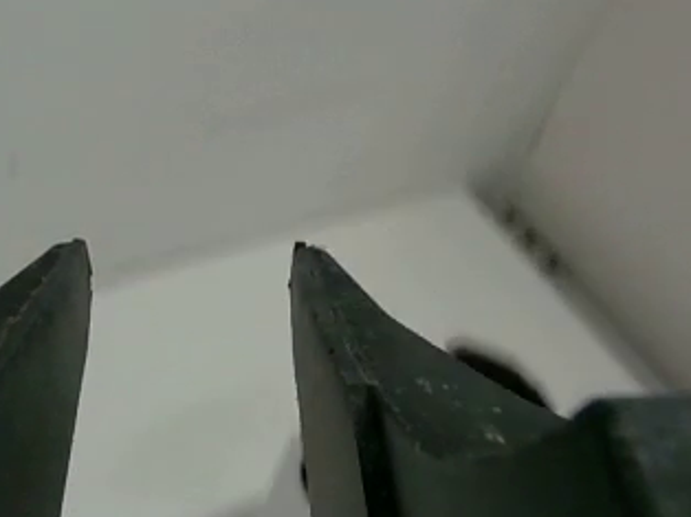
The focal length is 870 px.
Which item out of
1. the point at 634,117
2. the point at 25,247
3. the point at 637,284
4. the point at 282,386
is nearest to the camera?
the point at 25,247

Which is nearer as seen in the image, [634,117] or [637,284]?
[634,117]

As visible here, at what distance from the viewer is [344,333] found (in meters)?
0.103

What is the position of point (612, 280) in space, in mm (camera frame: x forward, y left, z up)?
(784, -227, -16)

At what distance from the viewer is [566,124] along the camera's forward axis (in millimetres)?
769

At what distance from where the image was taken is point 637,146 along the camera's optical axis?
72.2cm

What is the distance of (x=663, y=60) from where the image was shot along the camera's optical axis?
677 mm

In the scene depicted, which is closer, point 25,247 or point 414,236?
point 25,247

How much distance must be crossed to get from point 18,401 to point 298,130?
525 millimetres

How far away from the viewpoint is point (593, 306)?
31.31 inches

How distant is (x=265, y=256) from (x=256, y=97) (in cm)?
16.3

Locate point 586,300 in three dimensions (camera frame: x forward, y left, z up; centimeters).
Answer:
(80.0, -20.8, -3.4)

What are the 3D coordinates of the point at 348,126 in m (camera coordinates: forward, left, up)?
(0.639, -0.002, 0.098)

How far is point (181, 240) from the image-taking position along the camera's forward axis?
0.632m

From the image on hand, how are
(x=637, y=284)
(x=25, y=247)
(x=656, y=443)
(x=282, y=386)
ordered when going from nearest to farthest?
(x=656, y=443), (x=25, y=247), (x=282, y=386), (x=637, y=284)

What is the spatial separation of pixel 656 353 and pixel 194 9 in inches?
19.72

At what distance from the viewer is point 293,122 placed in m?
0.599

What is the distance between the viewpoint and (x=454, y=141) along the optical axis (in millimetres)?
739

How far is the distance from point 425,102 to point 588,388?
0.250 m

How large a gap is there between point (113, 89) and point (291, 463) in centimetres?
22.9

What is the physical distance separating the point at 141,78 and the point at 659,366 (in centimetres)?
51.0

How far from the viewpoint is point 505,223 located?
0.845 meters

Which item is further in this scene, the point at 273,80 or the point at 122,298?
the point at 122,298
